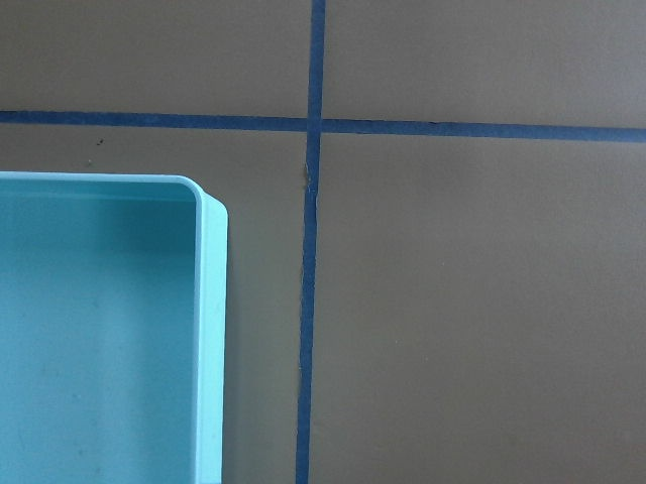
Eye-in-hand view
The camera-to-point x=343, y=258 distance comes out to 0.358 m.
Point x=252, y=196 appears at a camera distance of 0.357 m.
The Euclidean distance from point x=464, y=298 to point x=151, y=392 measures 0.251 m.
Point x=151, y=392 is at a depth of 0.359 m.
